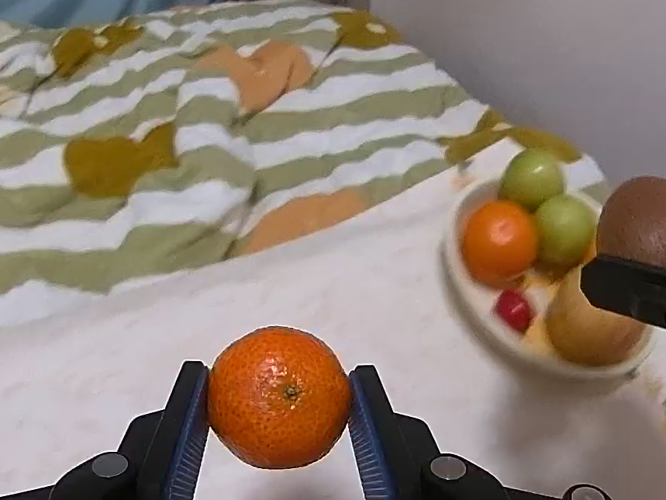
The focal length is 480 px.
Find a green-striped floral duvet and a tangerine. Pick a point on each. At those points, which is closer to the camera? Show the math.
Green-striped floral duvet: at (13, 168), depth ~ 62.7 cm
Tangerine: at (278, 397), depth ~ 10.3 cm
Compare the depths: 10.3 < 62.7
Answer: tangerine
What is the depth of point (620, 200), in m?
0.140
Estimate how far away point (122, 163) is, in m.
0.639
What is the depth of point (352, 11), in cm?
111.9
